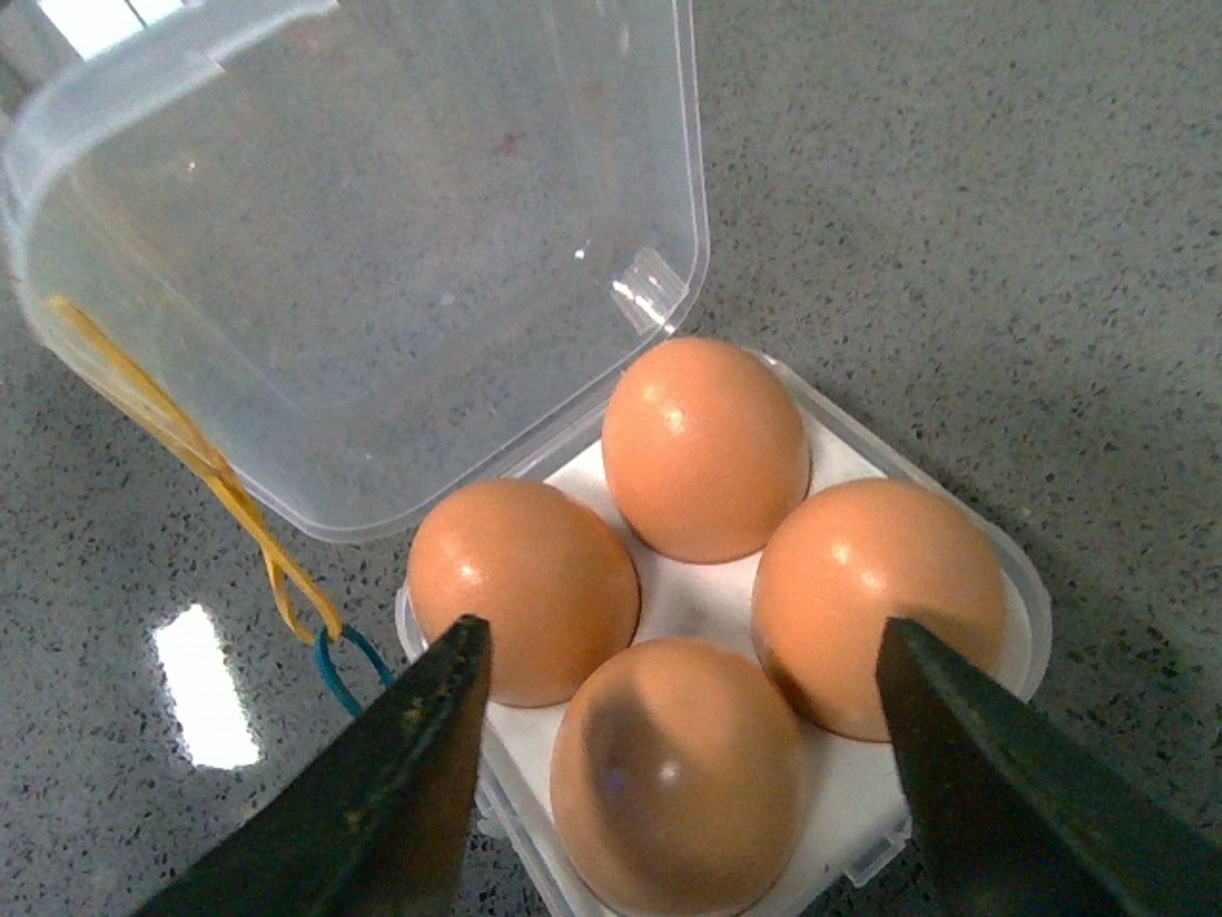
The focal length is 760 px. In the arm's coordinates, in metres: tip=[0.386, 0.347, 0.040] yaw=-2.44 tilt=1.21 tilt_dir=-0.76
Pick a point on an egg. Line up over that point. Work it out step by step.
Egg: pixel (669, 784)
Going straight down, the gripper lands at: (693, 688)
Error right in the image: about -0.004 m
Error up in the image: about -0.014 m
Image right, in the arm's axes = (cos(yaw), sin(yaw)) = (cos(-2.44), sin(-2.44)) = (-0.764, -0.645)
Image up, in the arm's axes = (-sin(yaw), cos(yaw)) = (0.645, -0.764)
Move = error right * image right + error up * image up = -0.004 * (-0.764, -0.645) + (-0.014) * (0.645, -0.764) = (-0.006, 0.013) m
Target = tip + move = (0.386, 0.347) + (-0.006, 0.013) = (0.380, 0.360) m
Distance to move = sqrt((-0.006)^2 + 0.013^2) = 0.014 m
Lined up to begin with (within 0.02 m)? 0.014 < 0.02, so yes
